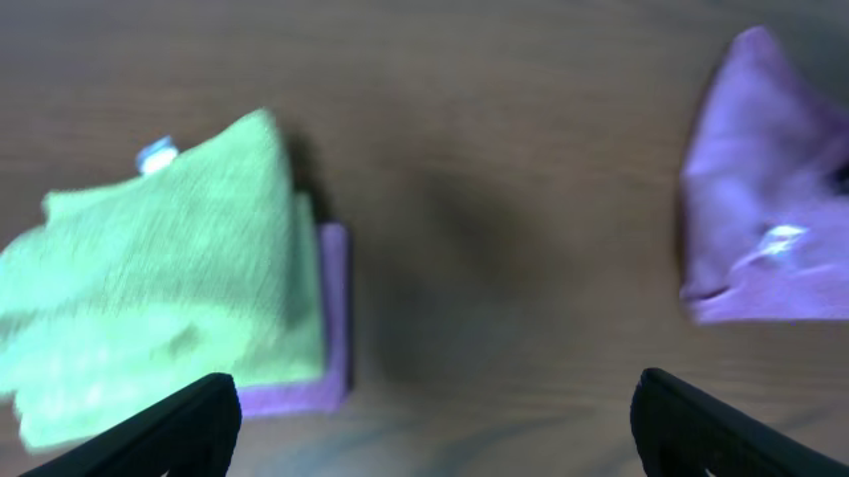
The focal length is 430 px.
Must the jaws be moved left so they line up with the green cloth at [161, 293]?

yes

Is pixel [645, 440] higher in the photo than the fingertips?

No.

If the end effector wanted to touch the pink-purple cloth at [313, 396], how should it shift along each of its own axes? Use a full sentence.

The TCP reaches the pink-purple cloth at [313, 396] after a tool-frame translation of 6.7 centimetres to the left, 12.2 centimetres down and 11.5 centimetres forward.

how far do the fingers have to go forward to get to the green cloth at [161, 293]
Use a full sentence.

Along the gripper's pointing direction, the green cloth at [161, 293] lies ahead of the fingertips by 9.5 centimetres.

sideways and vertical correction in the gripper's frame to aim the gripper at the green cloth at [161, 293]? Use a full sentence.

To center the green cloth at [161, 293] on the tool axis, the gripper moves 12.2 centimetres to the left and 3.7 centimetres down.

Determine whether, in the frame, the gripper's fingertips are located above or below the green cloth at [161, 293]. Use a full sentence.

The gripper's fingertips appear below the green cloth at [161, 293] in the frame.

